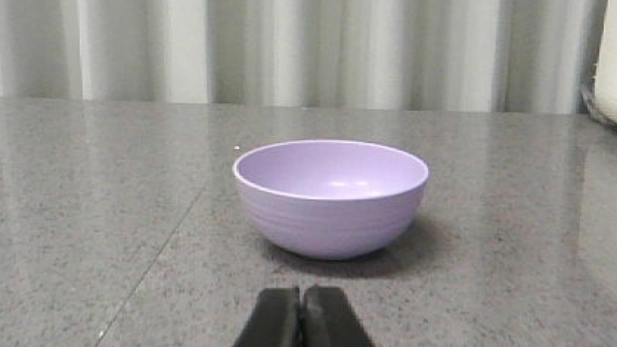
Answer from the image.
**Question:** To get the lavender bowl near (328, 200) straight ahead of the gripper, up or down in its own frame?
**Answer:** Down

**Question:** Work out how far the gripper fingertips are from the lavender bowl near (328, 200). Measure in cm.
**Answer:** About 31.2 centimeters

